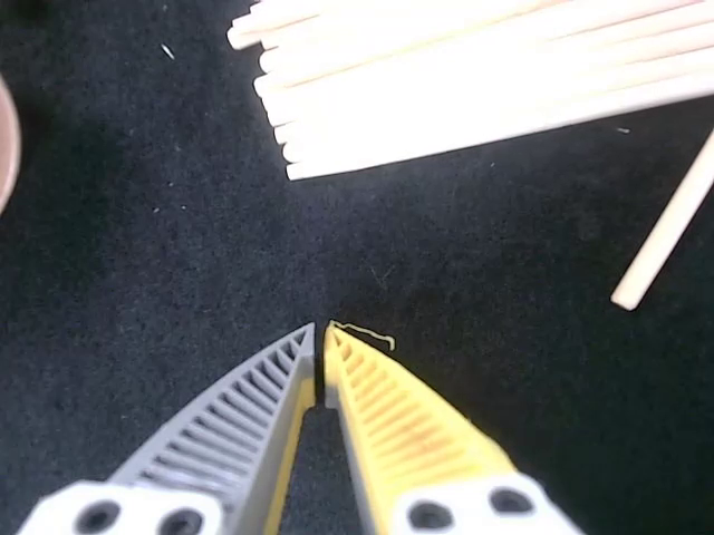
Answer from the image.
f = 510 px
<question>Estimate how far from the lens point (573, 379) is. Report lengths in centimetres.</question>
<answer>12.5 centimeters</answer>
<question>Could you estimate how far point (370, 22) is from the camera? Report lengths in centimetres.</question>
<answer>13.2 centimeters</answer>
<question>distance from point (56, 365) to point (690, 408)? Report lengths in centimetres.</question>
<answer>16.5 centimeters</answer>
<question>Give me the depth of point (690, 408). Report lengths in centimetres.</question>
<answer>12.1 centimeters</answer>
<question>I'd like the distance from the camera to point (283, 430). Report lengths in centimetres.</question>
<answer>10.1 centimeters</answer>
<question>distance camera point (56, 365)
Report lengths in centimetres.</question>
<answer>14.3 centimeters</answer>
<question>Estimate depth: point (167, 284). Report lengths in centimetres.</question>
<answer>14.0 centimeters</answer>
